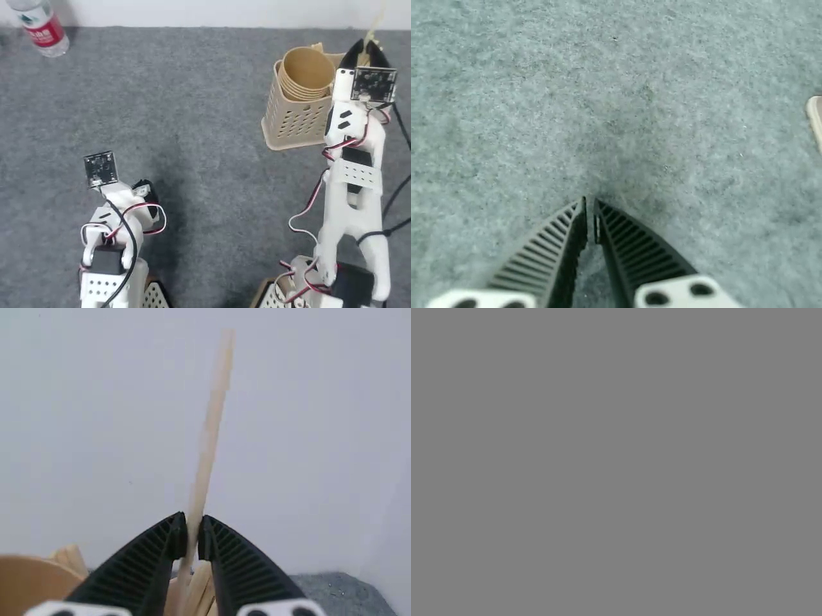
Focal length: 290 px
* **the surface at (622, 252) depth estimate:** 0.099 metres.
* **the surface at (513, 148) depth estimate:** 0.147 metres.
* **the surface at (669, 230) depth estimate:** 0.151 metres.
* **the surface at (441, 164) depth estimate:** 0.140 metres.
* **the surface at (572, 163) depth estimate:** 0.150 metres.
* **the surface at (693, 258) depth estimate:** 0.147 metres.
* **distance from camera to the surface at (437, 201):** 0.135 metres.
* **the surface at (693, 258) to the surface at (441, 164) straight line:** 0.131 metres.
